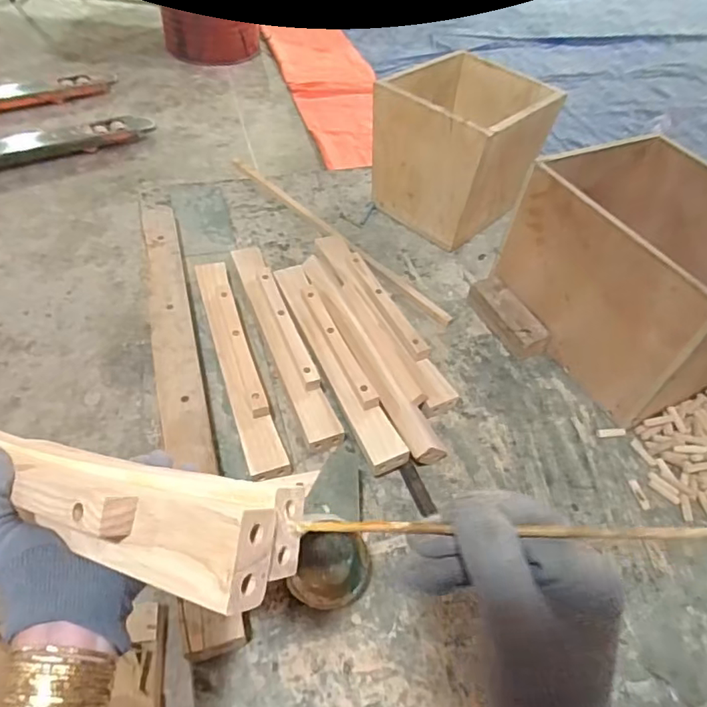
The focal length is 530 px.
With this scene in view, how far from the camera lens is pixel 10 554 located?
0.29 metres

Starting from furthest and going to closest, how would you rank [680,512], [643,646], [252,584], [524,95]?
[524,95]
[680,512]
[643,646]
[252,584]

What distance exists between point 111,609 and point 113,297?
6.111 ft

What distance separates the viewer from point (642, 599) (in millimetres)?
594

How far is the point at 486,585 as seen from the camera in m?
0.22

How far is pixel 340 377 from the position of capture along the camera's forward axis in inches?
27.86

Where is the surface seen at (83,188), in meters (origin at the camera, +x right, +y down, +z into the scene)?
(-1.244, -0.758, 2.455)

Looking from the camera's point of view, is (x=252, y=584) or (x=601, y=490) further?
(x=601, y=490)

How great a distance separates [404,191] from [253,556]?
2.702 ft

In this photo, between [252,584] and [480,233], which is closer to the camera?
[252,584]

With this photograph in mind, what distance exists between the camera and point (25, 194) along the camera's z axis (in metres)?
2.38

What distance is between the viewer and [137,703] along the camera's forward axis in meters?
1.04

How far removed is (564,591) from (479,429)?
1.670 ft

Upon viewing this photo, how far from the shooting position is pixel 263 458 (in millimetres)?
633

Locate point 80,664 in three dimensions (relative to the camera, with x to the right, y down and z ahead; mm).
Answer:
(-141, 161, 276)

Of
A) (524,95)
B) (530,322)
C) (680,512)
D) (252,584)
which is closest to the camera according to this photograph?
(252,584)

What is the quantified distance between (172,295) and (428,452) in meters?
0.44

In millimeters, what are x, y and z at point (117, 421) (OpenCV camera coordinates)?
(-705, 205, 1597)

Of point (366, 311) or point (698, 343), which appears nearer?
point (698, 343)

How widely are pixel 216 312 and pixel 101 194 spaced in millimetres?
2023

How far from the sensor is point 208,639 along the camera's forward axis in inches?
19.50

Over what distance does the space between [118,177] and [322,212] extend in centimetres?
192.8

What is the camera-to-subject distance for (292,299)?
0.80 metres
